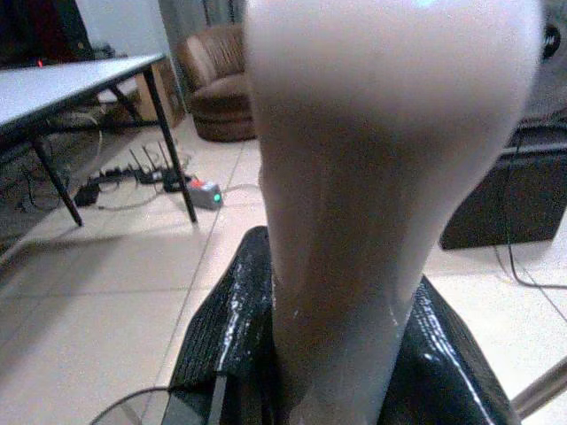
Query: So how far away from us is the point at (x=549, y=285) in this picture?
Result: 98.5 centimeters
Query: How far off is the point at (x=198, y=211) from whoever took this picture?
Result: 150.5 centimeters
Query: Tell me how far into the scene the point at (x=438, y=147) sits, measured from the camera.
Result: 4.9 centimeters
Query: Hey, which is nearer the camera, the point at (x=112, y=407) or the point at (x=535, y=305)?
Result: the point at (x=112, y=407)
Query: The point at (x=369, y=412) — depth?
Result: 6.1 centimeters
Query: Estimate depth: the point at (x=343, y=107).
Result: 4.7 centimeters
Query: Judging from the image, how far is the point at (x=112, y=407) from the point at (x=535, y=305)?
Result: 100.1 centimeters
